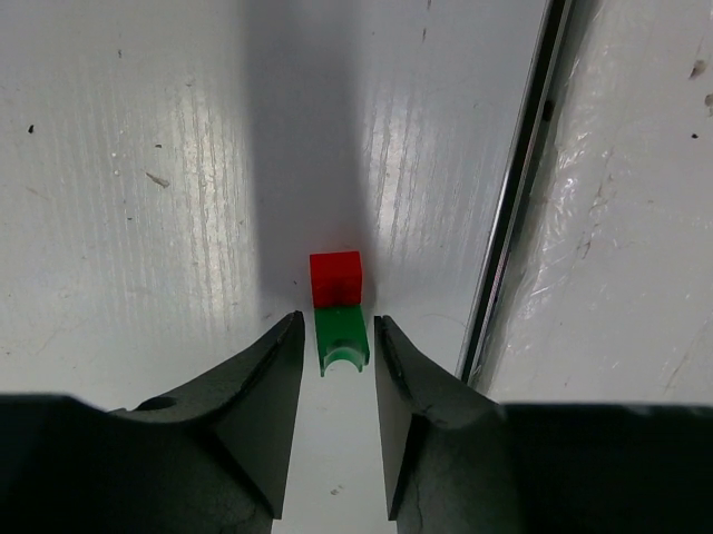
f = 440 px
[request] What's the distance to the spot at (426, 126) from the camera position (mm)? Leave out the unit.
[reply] 132
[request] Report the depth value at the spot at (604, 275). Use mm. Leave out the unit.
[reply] 159
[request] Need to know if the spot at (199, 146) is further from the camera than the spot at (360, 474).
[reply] No.
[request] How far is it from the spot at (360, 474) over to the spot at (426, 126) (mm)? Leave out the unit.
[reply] 158
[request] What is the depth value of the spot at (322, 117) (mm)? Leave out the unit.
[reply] 127
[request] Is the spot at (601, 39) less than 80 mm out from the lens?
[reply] No.
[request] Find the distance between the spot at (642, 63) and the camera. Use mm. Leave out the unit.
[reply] 125
